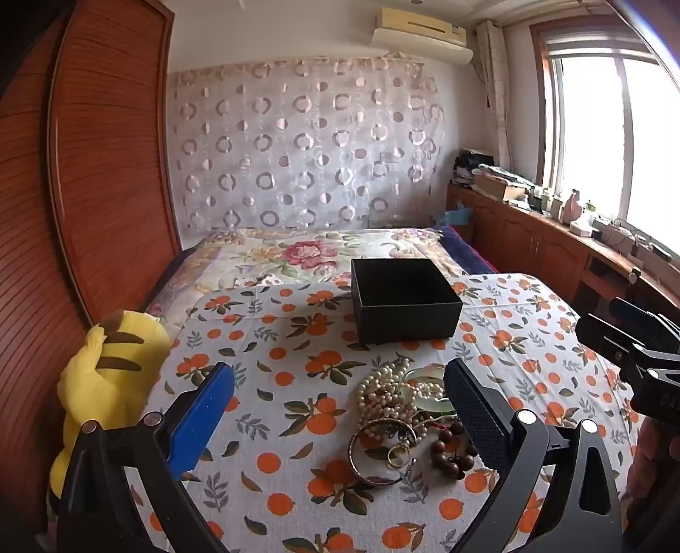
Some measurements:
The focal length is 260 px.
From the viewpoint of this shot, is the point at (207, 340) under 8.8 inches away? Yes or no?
No.
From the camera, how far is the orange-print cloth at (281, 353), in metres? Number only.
0.303
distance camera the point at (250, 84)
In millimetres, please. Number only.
1495
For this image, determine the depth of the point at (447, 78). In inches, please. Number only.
63.4
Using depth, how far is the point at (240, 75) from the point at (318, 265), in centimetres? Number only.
175.6
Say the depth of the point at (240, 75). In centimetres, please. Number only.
143.8
